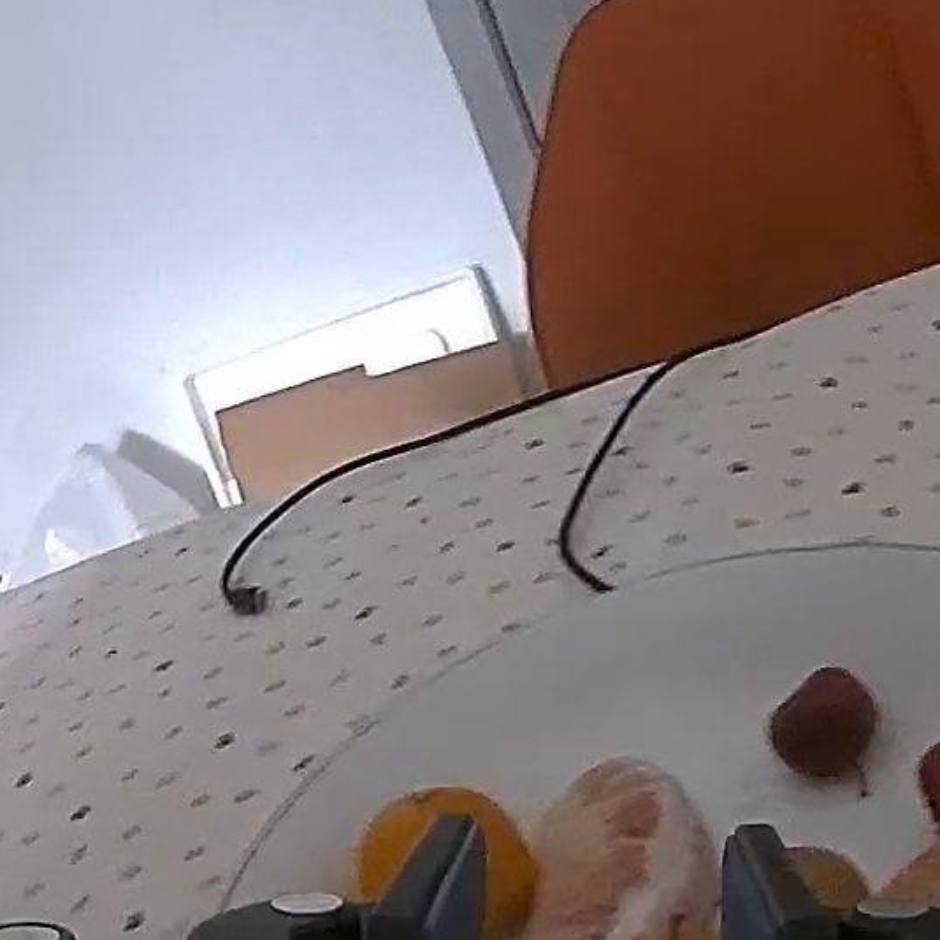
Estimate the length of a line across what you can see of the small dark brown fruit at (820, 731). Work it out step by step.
Real span: about 2.5 cm
Opposite edges: (803, 774), (845, 670)
Apparent span = sqrt((845 - 803)^2 + (774 - 670)^2) = 112 px
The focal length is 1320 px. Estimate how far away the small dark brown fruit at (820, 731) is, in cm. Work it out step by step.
Depth = focal length * real span / apparent span = 1320 * 2.5 / 112 = 29.5 cm
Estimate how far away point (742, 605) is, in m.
0.33
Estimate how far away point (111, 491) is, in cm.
170.4
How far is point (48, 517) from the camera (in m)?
1.71
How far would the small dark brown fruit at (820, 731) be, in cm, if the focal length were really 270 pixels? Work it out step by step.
Depth = focal length * real span / apparent span = 270 * 2.5 / 112 = 6.0 cm
